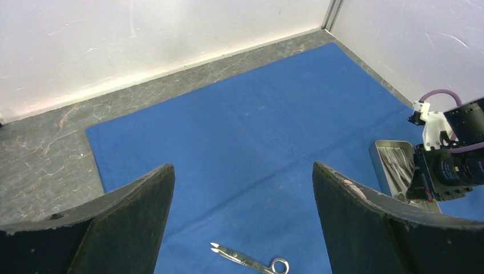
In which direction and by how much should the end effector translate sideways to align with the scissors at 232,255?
left by 21 millimetres
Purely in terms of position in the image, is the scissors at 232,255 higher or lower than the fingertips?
lower
